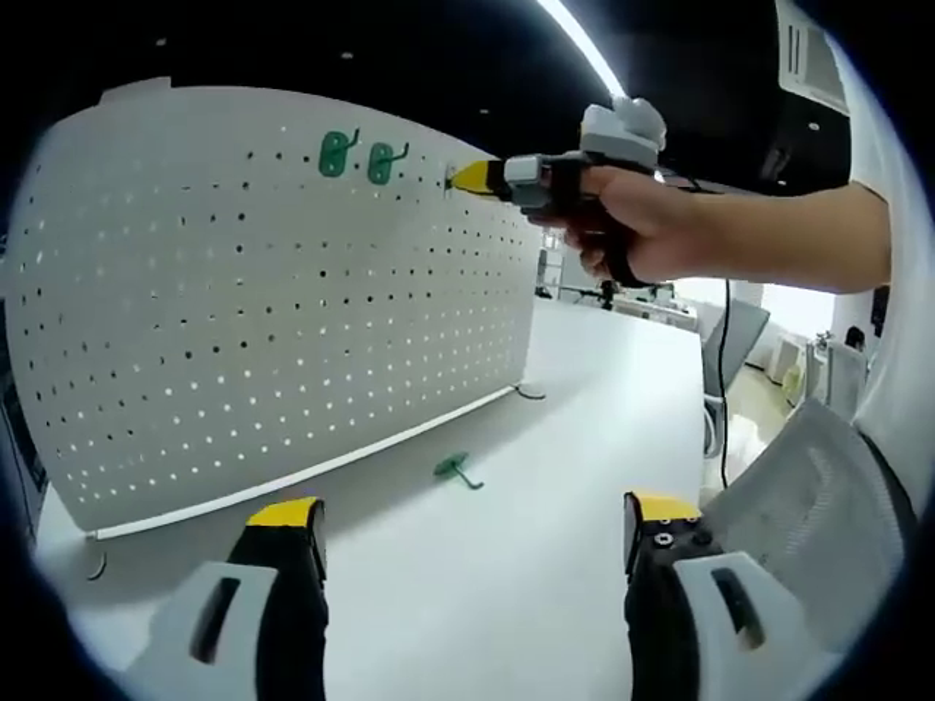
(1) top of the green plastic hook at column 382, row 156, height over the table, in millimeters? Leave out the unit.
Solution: 333
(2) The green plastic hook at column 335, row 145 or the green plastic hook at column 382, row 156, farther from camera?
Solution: green plastic hook at column 382, row 156
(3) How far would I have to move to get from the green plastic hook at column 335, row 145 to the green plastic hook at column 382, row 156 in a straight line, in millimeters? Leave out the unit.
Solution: 52
